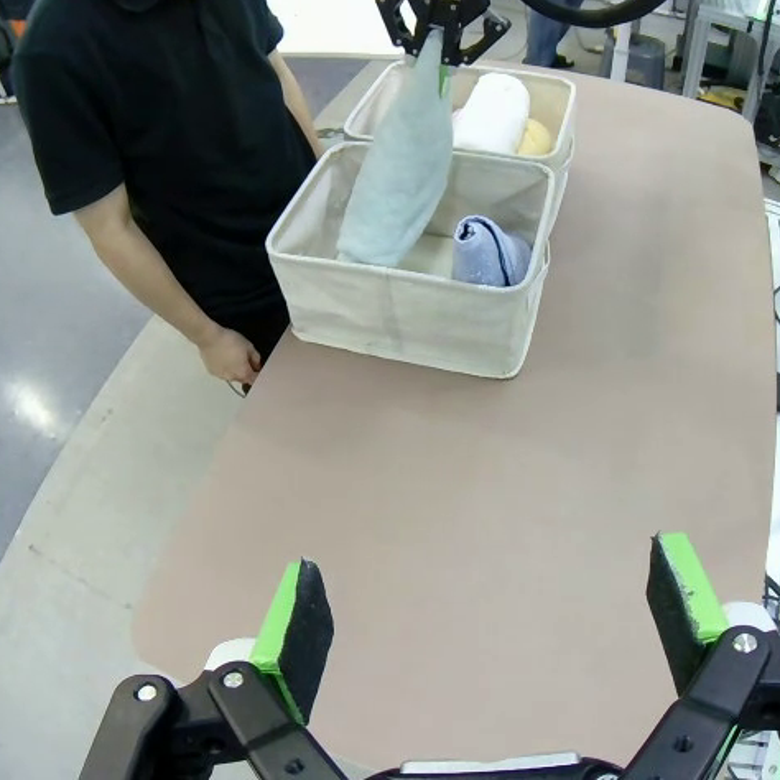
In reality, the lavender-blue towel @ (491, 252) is 6.1cm wide.
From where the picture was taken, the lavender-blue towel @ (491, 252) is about 54.7cm away.
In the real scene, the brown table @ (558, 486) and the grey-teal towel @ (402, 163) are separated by 35.6cm, point to point.
